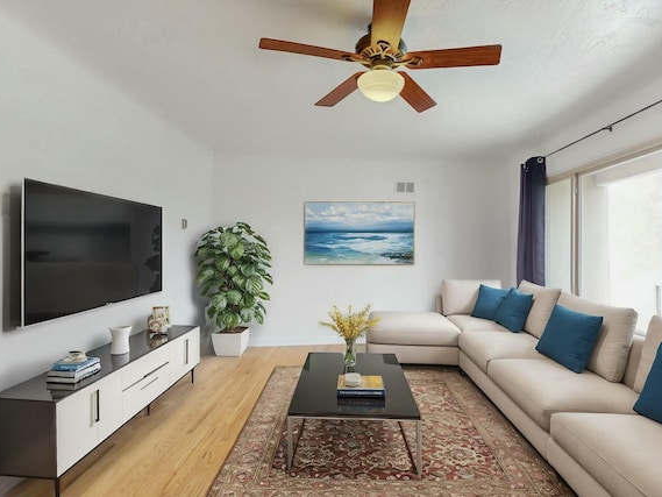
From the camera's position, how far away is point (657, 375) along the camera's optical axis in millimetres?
1904

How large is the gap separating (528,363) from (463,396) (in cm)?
71

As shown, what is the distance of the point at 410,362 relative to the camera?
12.6 ft

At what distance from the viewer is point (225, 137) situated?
4100 mm

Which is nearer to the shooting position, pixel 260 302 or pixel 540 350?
pixel 540 350

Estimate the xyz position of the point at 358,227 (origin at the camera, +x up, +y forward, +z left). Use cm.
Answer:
(28, 500, -37)

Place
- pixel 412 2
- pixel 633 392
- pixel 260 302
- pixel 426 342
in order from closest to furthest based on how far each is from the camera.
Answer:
1. pixel 412 2
2. pixel 633 392
3. pixel 426 342
4. pixel 260 302

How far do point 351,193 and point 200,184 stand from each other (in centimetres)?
195

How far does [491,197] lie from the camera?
17.0ft

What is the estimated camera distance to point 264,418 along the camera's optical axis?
2.76 meters

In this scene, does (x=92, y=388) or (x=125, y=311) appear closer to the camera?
(x=92, y=388)

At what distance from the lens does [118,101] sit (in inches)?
112

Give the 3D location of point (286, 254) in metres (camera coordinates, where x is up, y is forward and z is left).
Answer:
(-0.08, 4.96, 0.60)

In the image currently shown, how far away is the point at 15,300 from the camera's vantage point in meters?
1.93

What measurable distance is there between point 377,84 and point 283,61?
0.78 m

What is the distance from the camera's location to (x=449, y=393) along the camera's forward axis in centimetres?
324

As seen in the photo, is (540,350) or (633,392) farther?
(540,350)

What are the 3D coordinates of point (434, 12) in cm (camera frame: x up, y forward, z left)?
(121, 192, -53)

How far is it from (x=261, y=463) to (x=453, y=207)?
4.07 m

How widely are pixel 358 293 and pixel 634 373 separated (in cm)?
307

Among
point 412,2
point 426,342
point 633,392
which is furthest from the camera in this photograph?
point 426,342

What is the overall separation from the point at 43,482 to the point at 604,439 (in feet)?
9.40

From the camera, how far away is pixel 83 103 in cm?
248
